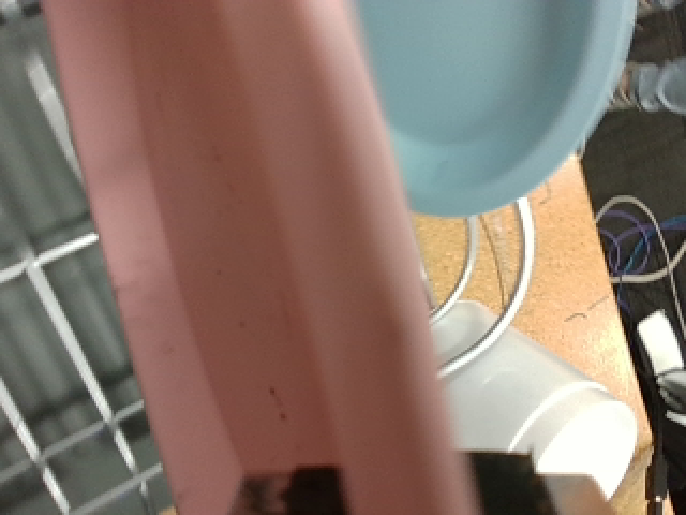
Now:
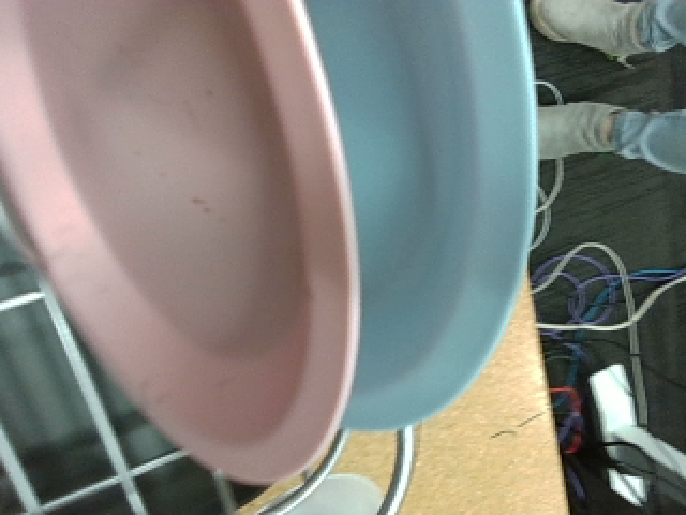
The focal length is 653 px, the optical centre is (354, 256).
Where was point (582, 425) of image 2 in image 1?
hidden
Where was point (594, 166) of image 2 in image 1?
[616, 123]
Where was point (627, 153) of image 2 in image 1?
[645, 104]
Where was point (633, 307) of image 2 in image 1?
[668, 256]
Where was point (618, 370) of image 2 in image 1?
[660, 314]
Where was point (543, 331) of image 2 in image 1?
hidden
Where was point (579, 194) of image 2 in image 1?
[604, 151]
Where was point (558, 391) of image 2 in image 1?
hidden
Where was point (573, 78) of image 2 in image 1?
hidden
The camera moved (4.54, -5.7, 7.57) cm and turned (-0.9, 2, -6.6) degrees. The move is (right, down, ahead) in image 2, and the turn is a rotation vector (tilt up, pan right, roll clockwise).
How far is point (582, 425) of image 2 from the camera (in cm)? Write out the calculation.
Same point in image 1: hidden, so can't triangulate
Depth by eye ≈ 144.8 cm
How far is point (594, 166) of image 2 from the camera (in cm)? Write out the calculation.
Same point in image 1: (616, 123)
Lens distortion: small
With the camera's turn undone = (616, 123) rotated by (0.9, -2, 6.6) degrees = (605, 144)
Disparity in y = 144 - 166 = -22 px
Pixels from centre = 144 - 256 = -112 px
Depth = (focal length * move down - pixels from centre * move ahead) / disparity = (653 * (-5.7) - (-112) * 7.57) / (-22) = (-3722.1 - (-847.84)) / (-22) = -2874.26 / (-22) = 130.6 cm
